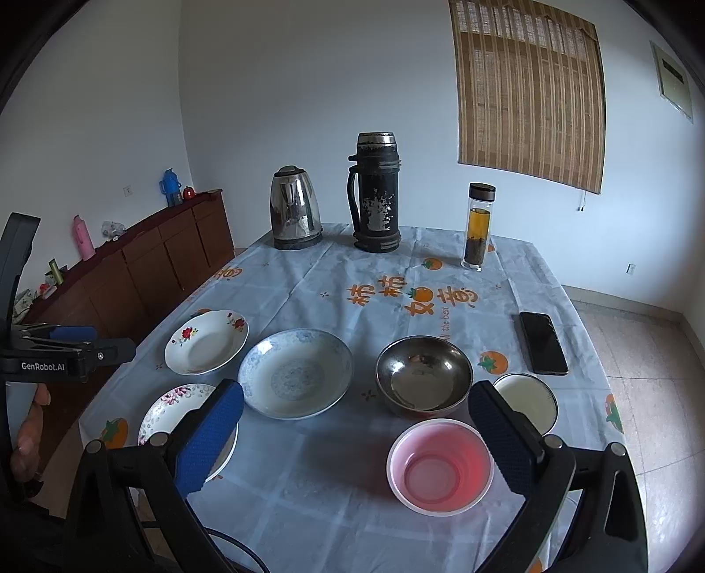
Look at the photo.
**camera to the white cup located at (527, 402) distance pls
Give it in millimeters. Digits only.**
315

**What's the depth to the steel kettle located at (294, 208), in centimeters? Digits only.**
75.5

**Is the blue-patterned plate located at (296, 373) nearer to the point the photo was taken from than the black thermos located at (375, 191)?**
yep

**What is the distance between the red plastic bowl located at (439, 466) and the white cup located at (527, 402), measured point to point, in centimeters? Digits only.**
16.0

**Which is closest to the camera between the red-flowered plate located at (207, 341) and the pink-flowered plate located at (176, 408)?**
pink-flowered plate

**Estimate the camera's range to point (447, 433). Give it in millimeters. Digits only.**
277

